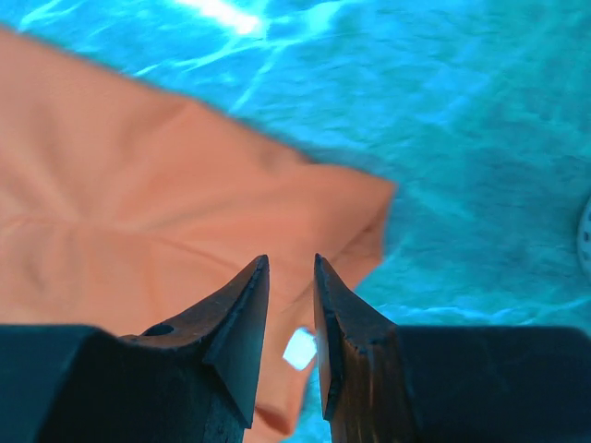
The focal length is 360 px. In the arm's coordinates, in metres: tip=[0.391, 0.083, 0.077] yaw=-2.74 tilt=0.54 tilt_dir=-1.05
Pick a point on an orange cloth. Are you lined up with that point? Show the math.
Orange cloth: pixel (140, 197)
Going straight down, the gripper lands at: (302, 214)
Offset right in the picture ≈ -0.096 m
Offset up in the picture ≈ 0.009 m
Picture right, in the arm's axes = (cos(yaw), sin(yaw)) = (cos(-2.74), sin(-2.74)) = (-0.920, -0.391)
Picture up, in the arm's axes = (-sin(yaw), cos(yaw)) = (0.391, -0.920)
Move = offset right × picture right + offset up × picture up = -0.096 × (-0.920, -0.391) + 0.009 × (0.391, -0.920) = (0.092, 0.029) m
New position = tip + move = (0.391, 0.083) + (0.092, 0.029) = (0.483, 0.112) m
Length of the move = √(0.092² + 0.029²) = 0.096 m
Lined up (within 0.02 m)? 0.096 ≥ 0.02, so no
